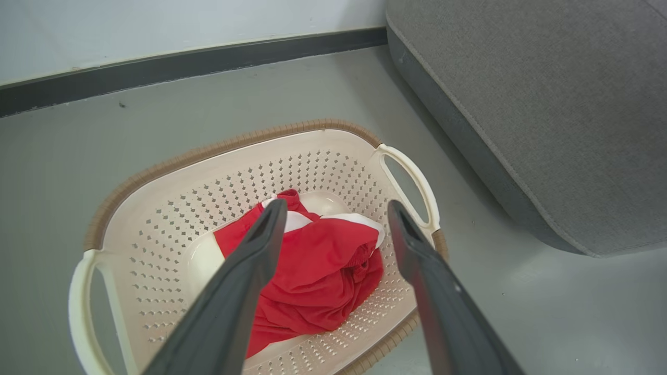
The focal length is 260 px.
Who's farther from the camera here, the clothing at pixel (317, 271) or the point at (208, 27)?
The point at (208, 27).
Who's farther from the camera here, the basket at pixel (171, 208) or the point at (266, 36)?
The point at (266, 36).
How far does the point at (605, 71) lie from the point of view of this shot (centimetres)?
25.0 centimetres.
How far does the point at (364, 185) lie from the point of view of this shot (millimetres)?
343 millimetres.
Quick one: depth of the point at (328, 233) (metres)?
0.314 metres.
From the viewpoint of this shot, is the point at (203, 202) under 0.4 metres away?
Yes.
